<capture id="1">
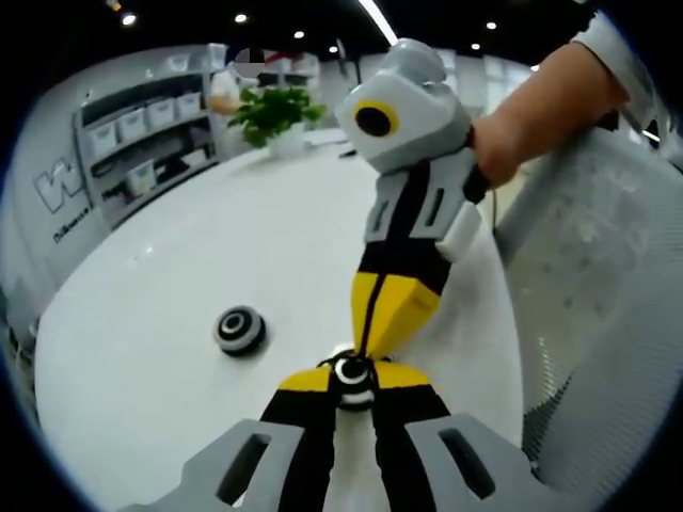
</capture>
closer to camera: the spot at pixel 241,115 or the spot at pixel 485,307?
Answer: spot at pixel 485,307
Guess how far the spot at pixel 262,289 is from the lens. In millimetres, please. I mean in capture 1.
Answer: 211
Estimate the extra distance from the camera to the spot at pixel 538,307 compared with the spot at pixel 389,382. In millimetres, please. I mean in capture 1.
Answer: 937
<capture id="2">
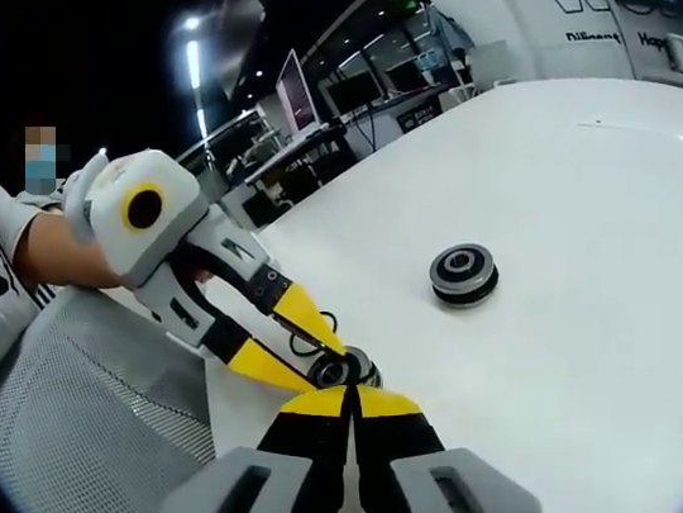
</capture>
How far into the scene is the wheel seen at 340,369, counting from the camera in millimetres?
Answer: 134
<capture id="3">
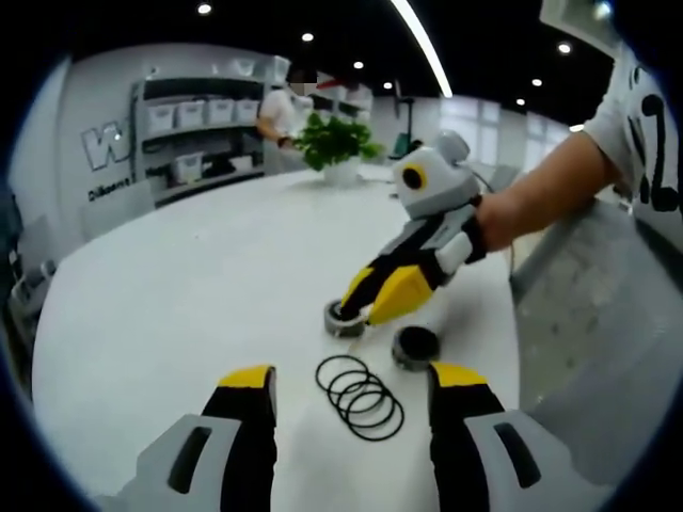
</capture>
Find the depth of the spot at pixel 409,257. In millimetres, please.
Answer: 175
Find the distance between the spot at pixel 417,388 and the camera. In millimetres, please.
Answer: 160
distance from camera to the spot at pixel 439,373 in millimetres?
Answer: 92
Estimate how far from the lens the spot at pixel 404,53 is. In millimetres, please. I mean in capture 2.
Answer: 2842
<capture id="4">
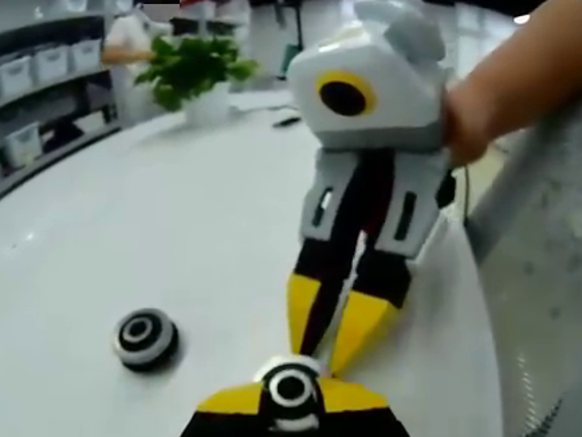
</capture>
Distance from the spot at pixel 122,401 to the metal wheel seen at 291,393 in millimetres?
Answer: 101
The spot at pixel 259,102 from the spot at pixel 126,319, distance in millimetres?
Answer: 1172
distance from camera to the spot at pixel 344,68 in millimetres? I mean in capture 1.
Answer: 1468
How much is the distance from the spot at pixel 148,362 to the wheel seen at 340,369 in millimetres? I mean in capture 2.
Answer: 215
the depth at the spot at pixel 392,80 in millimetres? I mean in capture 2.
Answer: 2828
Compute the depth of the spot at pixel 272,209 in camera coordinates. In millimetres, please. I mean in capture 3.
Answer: 599
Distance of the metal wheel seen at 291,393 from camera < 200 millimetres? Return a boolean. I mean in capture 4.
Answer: True
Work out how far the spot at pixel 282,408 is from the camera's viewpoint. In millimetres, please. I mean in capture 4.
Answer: 105
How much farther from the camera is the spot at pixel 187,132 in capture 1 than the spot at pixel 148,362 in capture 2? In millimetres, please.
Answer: 1733
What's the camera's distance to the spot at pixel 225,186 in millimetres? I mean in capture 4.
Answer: 366
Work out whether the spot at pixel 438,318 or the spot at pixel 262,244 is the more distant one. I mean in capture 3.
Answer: spot at pixel 262,244
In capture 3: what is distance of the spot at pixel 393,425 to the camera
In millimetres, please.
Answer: 132
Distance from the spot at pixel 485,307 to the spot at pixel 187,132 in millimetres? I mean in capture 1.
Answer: 3209
